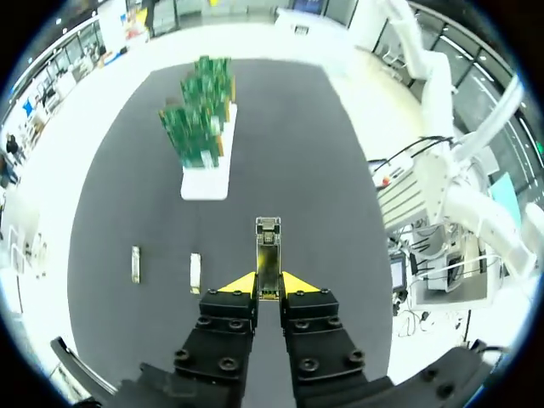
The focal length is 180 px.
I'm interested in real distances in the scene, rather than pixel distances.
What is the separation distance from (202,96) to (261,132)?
0.526 ft

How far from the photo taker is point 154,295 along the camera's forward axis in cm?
20.6

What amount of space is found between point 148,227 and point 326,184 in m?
0.33

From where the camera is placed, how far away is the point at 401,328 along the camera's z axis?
85.9 centimetres

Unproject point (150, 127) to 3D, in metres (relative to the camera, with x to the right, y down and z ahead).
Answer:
(-0.298, -0.190, 0.324)

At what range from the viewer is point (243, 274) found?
0.798 feet

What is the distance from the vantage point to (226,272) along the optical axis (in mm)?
241

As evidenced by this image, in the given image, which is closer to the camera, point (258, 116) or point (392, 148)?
point (258, 116)

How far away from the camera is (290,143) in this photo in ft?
1.13

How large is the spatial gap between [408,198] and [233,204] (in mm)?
614

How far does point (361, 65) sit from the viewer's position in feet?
8.50

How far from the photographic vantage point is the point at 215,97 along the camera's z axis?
0.703ft

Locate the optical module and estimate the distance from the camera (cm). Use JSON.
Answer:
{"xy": [269, 246], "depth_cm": 10.3}

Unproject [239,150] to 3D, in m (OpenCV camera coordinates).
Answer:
(-0.065, -0.108, 0.323)

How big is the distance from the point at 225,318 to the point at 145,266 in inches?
9.51

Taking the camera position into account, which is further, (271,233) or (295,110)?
(295,110)

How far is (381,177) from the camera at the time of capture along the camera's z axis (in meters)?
0.60

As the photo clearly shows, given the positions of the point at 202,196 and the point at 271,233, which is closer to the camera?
the point at 271,233
